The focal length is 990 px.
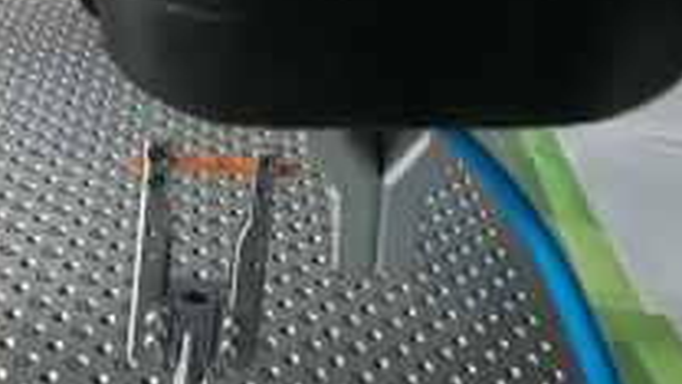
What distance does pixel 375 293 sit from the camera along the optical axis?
1.585 feet

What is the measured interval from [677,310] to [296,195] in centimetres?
20.9

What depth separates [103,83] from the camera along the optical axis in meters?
0.651

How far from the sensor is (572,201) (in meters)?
0.606

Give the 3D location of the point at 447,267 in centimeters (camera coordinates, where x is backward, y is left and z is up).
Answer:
(-51.6, -5.5, -3.9)

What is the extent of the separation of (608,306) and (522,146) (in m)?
0.182

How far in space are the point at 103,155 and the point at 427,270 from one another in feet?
0.649

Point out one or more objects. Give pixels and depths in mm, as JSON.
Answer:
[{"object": "forked clip", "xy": [198, 313], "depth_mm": 247}, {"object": "orange bar", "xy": [214, 165], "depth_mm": 230}]

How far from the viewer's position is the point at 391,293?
48.5 cm

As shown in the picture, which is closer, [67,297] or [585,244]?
[67,297]

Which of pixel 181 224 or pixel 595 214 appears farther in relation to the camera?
pixel 595 214

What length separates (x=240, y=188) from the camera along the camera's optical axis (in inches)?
21.85

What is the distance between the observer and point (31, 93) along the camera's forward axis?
24.46 inches

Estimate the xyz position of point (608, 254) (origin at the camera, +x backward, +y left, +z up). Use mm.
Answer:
(-556, -147, -34)

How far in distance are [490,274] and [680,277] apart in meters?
0.112

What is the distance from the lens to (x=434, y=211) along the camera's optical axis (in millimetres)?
568

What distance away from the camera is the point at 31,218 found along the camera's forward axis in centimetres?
49.5

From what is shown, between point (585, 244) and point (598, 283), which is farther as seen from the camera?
point (585, 244)
